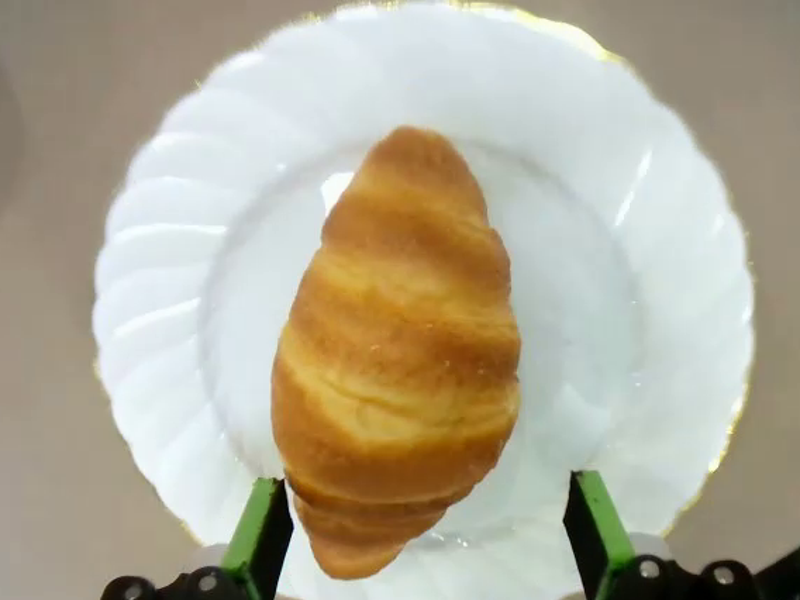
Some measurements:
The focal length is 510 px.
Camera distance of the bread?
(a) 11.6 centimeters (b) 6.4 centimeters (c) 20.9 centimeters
a
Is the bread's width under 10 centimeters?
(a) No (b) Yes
b
